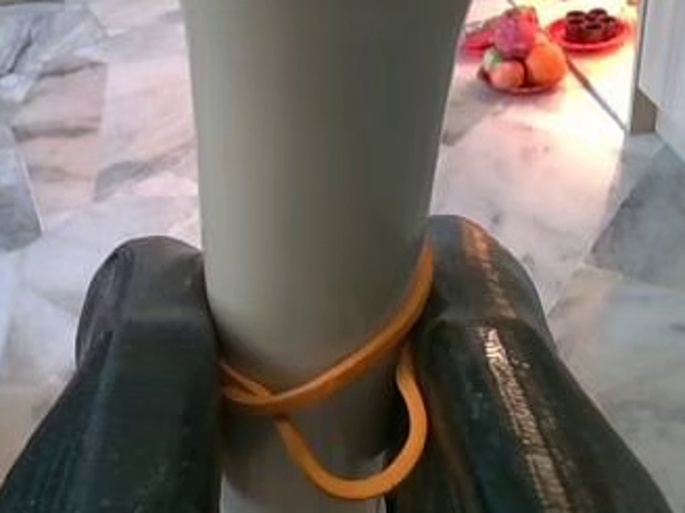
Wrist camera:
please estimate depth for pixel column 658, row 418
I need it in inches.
41.8 inches.

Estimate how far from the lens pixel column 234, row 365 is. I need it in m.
0.080 meters.

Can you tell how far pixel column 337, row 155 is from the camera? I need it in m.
0.066 meters.

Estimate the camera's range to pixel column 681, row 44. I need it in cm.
133.6 centimeters.

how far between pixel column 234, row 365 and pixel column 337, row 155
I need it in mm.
25 millimeters.

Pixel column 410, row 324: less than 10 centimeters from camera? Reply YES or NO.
YES.

